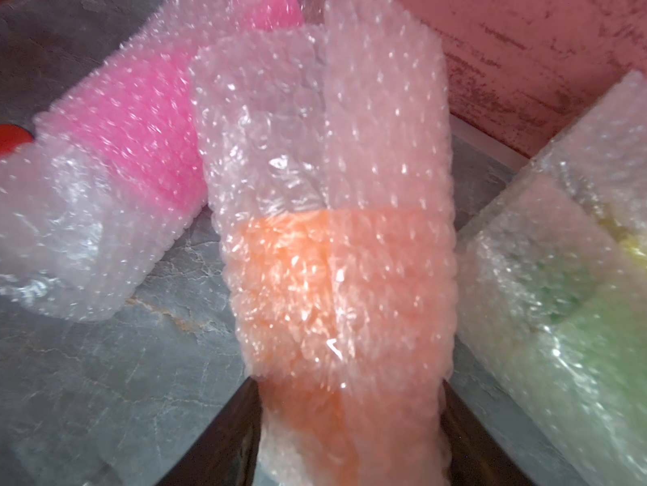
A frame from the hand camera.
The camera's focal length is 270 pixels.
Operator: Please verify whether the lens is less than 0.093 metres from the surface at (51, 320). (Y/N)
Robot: N
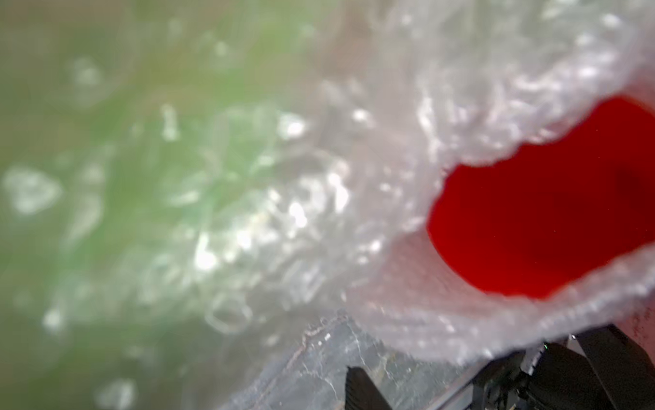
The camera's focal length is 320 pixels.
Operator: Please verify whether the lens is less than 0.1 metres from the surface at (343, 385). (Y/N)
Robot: N
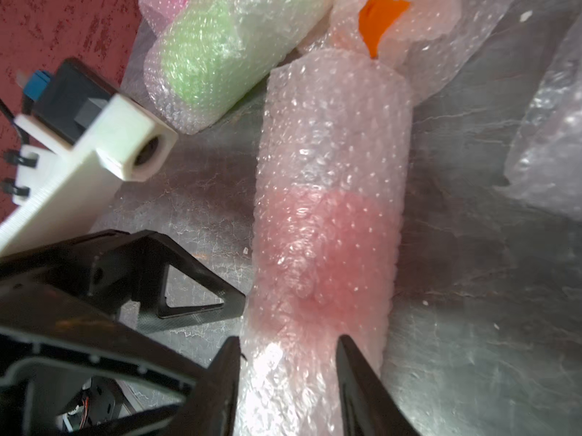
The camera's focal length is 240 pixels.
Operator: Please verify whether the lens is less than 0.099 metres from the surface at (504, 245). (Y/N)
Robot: N
